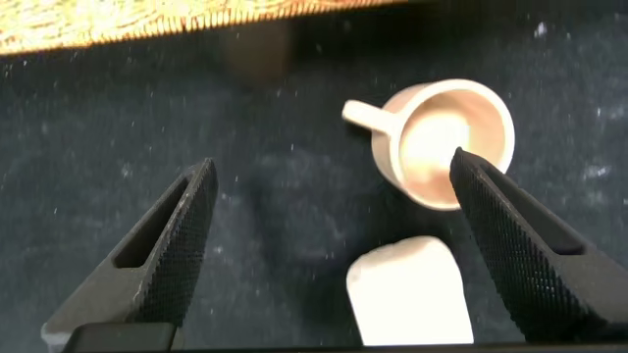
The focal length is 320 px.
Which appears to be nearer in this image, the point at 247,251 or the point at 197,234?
the point at 197,234

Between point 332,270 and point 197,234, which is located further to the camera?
point 332,270

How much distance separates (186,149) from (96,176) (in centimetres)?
4.9

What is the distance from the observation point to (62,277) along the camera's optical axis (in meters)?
0.171

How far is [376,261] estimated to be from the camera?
0.546ft

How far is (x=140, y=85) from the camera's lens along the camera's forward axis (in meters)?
0.155

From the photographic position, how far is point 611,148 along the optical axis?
0.585 feet

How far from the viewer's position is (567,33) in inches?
6.43

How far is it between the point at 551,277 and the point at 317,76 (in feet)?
0.412

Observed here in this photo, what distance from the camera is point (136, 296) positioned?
2.65 inches

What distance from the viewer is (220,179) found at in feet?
0.549

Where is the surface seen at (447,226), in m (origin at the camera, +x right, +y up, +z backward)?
(0.080, -0.029, -0.181)

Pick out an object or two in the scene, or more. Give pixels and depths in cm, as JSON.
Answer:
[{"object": "cup", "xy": [446, 142], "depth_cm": 15.9}, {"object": "white block", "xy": [407, 293], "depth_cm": 16.7}]

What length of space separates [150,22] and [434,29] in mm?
135

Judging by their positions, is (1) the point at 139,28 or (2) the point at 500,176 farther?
(1) the point at 139,28

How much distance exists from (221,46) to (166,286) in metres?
0.118

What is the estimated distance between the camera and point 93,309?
65 mm

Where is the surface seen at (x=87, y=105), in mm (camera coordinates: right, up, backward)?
(-109, 35, -155)
